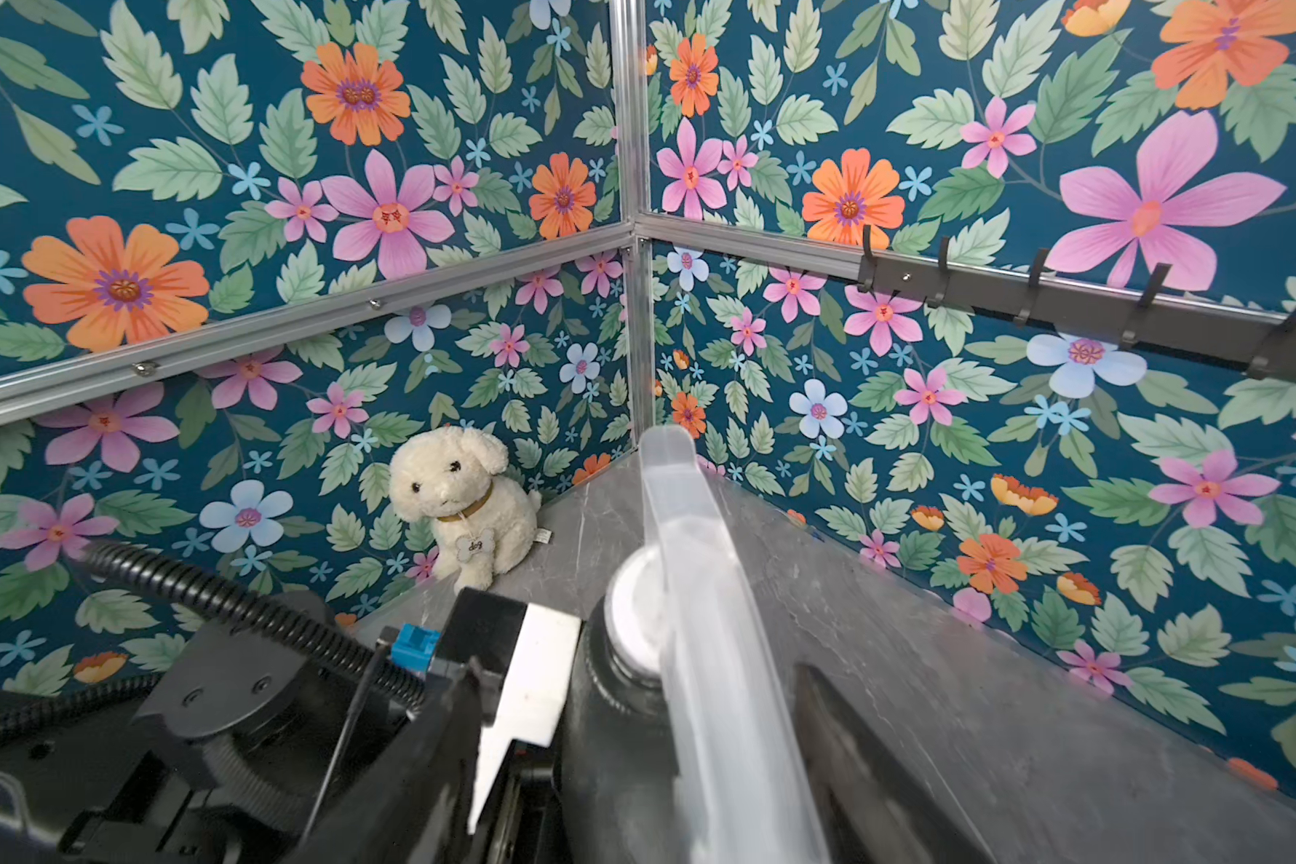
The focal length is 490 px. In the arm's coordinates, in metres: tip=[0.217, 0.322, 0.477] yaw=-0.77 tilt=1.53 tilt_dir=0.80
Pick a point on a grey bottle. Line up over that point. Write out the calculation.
Grey bottle: pixel (607, 734)
Where the gripper would land: below the picture
Offset right in the picture ≈ -0.008 m
Offset up in the picture ≈ 0.023 m
Picture right, in the arm's axes = (cos(yaw), sin(yaw)) = (cos(-0.77), sin(-0.77)) = (0.718, -0.696)
Picture up, in the arm's axes = (-sin(yaw), cos(yaw)) = (0.696, 0.718)
Move = offset right × picture right + offset up × picture up = -0.008 × (0.718, -0.696) + 0.023 × (0.696, 0.718) = (0.010, 0.022) m
New position = tip + move = (0.217, 0.322) + (0.010, 0.022) = (0.227, 0.344) m
Length of the move = √(0.010² + 0.022²) = 0.024 m
Lined up to begin with (within 0.02 m)? 0.024 ≥ 0.02, so no
